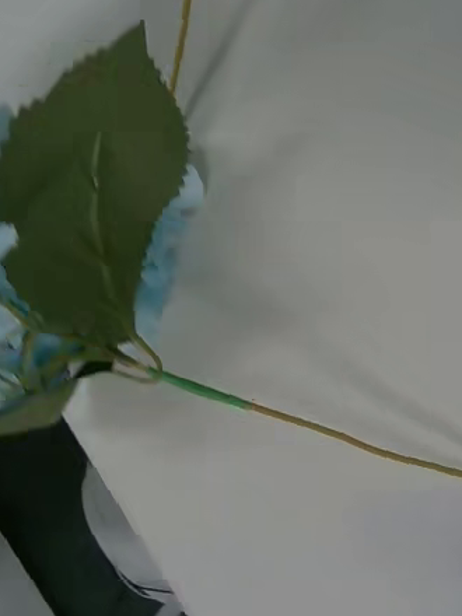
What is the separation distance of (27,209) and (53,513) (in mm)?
1523

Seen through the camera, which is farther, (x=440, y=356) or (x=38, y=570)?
(x=38, y=570)

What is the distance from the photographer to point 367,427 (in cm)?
26.0

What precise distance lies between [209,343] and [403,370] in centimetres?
9.6

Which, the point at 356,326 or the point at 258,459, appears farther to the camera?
the point at 258,459

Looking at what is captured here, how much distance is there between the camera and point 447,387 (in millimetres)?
235

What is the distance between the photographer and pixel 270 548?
0.316 m

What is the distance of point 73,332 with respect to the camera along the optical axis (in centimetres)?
20.3

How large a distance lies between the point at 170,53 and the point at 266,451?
198 mm

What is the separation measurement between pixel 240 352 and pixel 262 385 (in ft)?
0.067

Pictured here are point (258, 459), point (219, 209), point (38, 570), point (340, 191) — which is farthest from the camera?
point (38, 570)

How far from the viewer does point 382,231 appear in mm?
223

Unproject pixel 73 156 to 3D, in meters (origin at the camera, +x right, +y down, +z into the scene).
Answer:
(-0.051, -0.049, 0.177)

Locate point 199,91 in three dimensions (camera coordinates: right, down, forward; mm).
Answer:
(-13, -92, 234)

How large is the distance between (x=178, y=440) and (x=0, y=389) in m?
0.132

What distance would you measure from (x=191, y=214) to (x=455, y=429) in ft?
0.503

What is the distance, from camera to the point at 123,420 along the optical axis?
329 mm

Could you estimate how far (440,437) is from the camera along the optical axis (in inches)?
9.66

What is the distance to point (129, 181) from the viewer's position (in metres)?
0.201

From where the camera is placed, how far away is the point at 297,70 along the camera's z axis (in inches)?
8.43

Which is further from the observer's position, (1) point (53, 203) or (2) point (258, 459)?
(2) point (258, 459)

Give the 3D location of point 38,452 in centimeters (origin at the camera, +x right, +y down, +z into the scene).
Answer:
(-50.8, 38.3, 143.9)

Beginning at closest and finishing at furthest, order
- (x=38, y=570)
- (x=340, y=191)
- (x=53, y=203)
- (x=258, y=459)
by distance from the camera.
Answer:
(x=53, y=203) → (x=340, y=191) → (x=258, y=459) → (x=38, y=570)
